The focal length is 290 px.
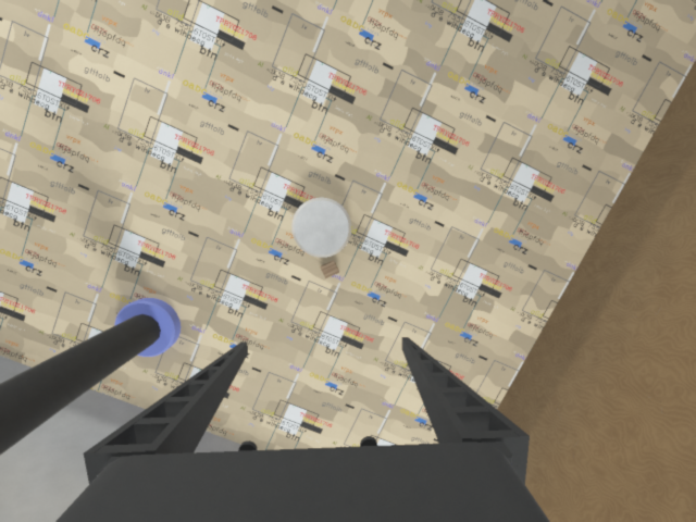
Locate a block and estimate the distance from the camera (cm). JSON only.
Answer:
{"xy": [330, 269], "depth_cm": 44.6}

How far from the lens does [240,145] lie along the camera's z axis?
0.430 meters

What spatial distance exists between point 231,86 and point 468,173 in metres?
0.366

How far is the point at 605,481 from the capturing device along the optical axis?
41.8 cm

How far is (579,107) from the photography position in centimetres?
43.5

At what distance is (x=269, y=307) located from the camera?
1.537 ft

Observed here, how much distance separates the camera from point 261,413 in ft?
1.629

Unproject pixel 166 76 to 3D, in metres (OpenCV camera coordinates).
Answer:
(-0.253, -0.258, 0.413)

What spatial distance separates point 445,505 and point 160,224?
0.499 m

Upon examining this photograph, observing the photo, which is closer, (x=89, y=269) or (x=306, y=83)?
(x=306, y=83)

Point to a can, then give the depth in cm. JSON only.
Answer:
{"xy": [321, 227], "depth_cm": 41.7}

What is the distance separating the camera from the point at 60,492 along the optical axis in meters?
0.434

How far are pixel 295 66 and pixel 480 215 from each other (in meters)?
0.347

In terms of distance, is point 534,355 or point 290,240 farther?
point 534,355

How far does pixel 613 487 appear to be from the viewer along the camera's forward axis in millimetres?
405

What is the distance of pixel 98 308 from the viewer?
46.1 cm

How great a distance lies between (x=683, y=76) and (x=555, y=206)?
25.3 cm

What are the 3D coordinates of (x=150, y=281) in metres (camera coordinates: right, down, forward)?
(-0.306, 0.031, 0.457)

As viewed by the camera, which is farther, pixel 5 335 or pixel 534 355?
pixel 534 355
